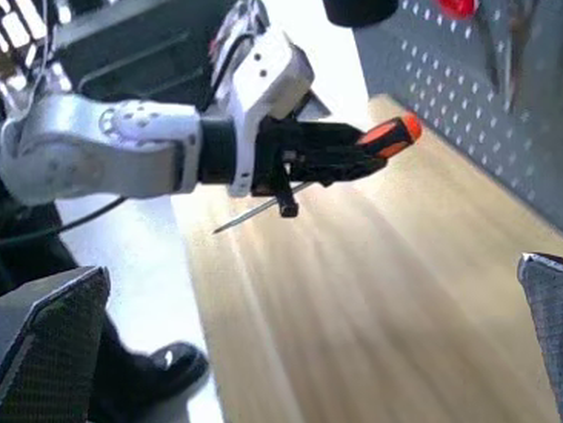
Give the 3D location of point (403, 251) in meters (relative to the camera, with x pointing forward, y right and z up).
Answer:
(0.509, 0.101, -0.033)

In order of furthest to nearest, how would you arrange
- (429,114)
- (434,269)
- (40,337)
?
(429,114)
(434,269)
(40,337)

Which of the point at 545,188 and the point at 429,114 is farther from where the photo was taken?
the point at 429,114

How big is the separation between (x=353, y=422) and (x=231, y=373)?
109 mm

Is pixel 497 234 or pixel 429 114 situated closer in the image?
pixel 497 234

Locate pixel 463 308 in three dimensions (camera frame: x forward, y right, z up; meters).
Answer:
(0.440, 0.131, -0.070)

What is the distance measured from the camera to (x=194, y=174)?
0.410 meters

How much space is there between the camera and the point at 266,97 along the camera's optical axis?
38.6 centimetres

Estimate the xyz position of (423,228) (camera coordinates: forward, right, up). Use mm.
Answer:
(526, 122, -15)

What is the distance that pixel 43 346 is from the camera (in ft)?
0.240

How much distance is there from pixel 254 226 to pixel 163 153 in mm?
223

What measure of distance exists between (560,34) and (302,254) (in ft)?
0.868

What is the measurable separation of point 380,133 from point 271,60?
0.346 feet

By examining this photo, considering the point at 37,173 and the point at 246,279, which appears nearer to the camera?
the point at 37,173

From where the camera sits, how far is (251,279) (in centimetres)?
54.0

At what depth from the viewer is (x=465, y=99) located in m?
0.577

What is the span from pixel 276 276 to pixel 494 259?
0.180 meters

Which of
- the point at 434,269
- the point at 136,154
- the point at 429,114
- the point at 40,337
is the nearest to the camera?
the point at 40,337

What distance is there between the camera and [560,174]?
0.475 m

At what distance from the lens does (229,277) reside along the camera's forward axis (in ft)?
1.802

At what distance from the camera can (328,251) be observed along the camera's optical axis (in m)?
0.539

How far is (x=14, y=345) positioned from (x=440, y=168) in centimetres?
55.4

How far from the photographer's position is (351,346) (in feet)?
1.445
